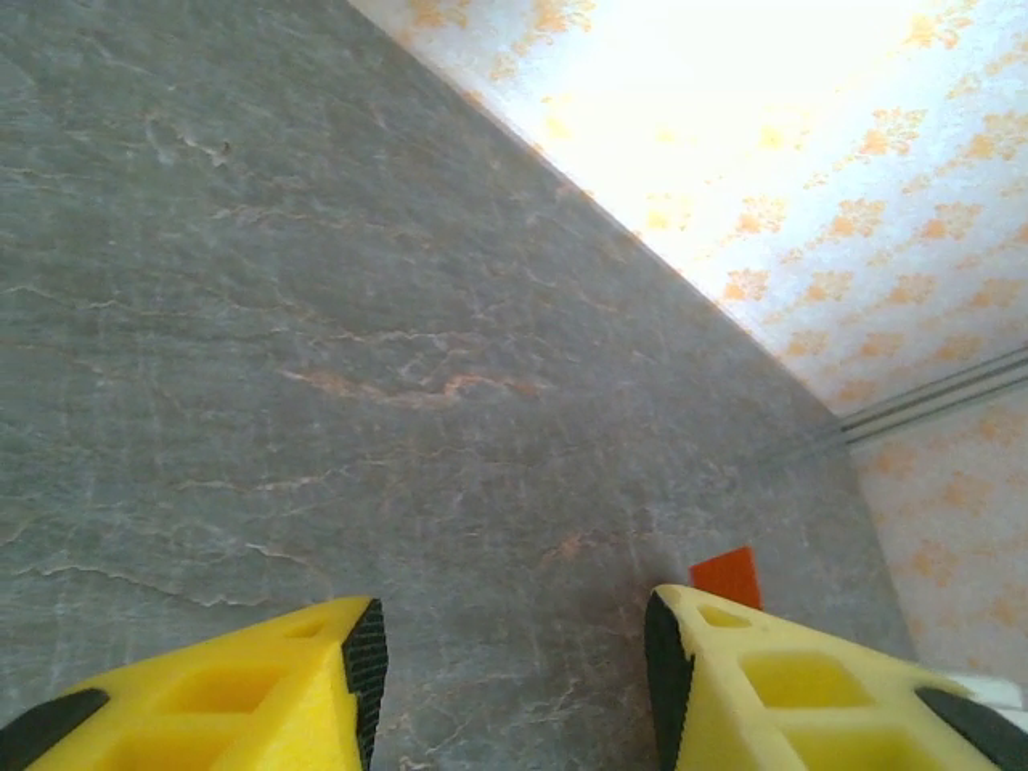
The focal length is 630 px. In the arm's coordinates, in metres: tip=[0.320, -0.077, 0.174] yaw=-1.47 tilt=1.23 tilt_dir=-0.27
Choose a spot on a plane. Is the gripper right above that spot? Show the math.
Plane: pixel (726, 575)
Going straight down, the gripper lands at: (135, 732)
Gap right in the image ≈ 0.313 m
Gap up in the image ≈ 0.113 m
Image right, in the arm's axes = (cos(yaw), sin(yaw)) = (cos(-1.47), sin(-1.47)) = (0.101, -0.995)
Image up, in the arm's axes = (-sin(yaw), cos(yaw)) = (0.995, 0.101)
Move = gap right * image right + gap up * image up = 0.313 * (0.101, -0.995) + 0.113 * (0.995, 0.101) = (0.144, -0.300) m
New position = tip + move = (0.320, -0.077) + (0.144, -0.300) = (0.464, -0.377) m
Length of the move = sqrt(0.144^2 + (-0.300)^2) = 0.333 m
Lined up (within 0.02 m)? 0.333 >= 0.02, so no
